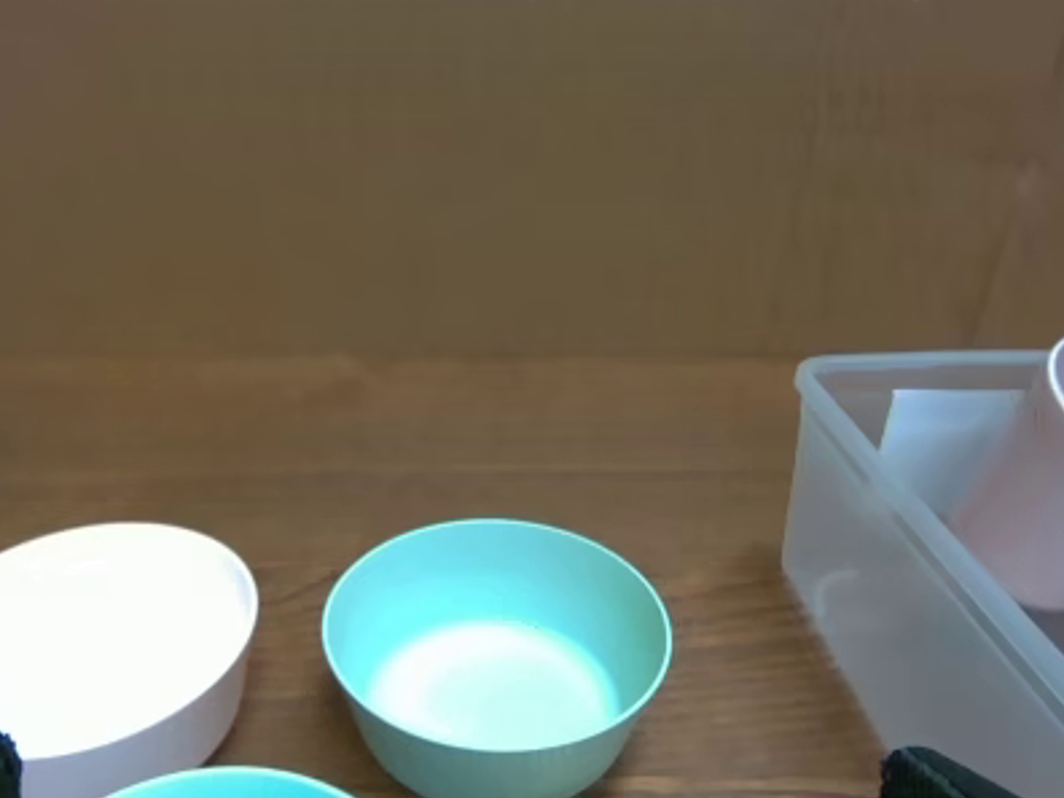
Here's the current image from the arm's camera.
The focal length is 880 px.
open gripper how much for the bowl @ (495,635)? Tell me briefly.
The bowl @ (495,635) has a width of 11.7 centimeters.

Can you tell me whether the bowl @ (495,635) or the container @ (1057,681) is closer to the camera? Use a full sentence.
Comparing the bowl @ (495,635) and the container @ (1057,681), the smaller distance from the camera belongs to the container.

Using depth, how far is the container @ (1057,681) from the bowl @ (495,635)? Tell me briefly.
Straight-line distance, the container @ (1057,681) to the bowl @ (495,635): 19.4 centimeters.

